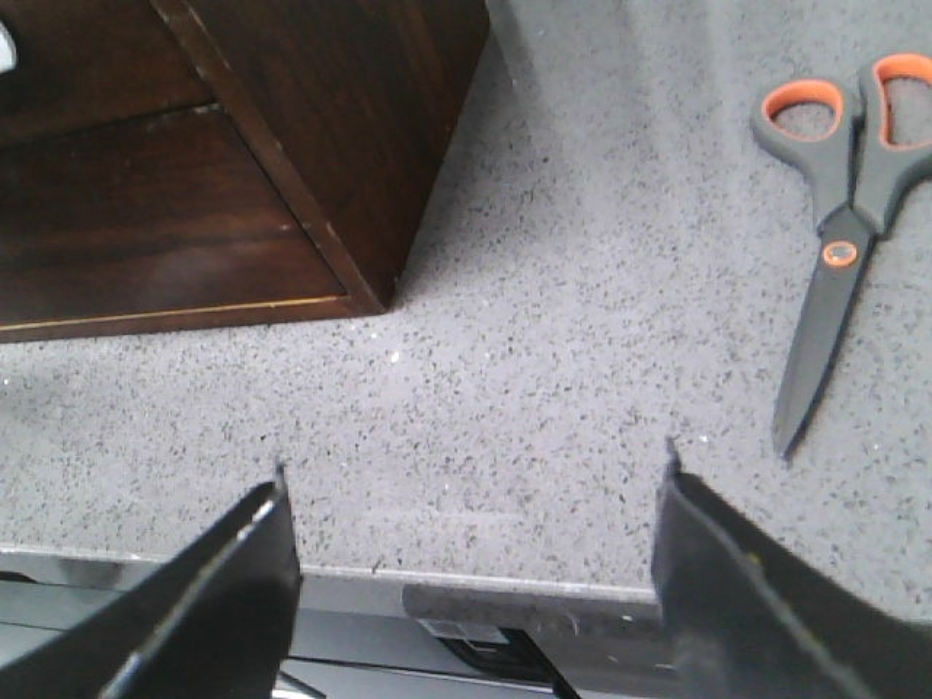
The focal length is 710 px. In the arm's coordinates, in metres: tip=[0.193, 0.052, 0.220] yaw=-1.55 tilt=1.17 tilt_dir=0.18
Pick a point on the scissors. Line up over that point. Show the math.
Scissors: at (838, 246)
Spot straight below the gripper: below the image
Error right in the image ≈ 0.104 m
Error up in the image ≈ 0.140 m
Image right, in the arm's axes = (cos(yaw), sin(yaw)) = (cos(-1.55), sin(-1.55)) = (0.021, -1.000)
Image up, in the arm's axes = (-sin(yaw), cos(yaw)) = (1.000, 0.021)
Move = error right × image right + error up × image up = 0.104 × (0.021, -1.000) + 0.140 × (1.000, 0.021) = (0.142, -0.101) m
New position = tip + move = (0.193, 0.052) + (0.142, -0.101) = (0.335, -0.049) m
Distance to move = √(0.142² + (-0.101)²) = 0.174 m
Lined up before the move (within 0.02 m)? 0.174 ≥ 0.02, so no
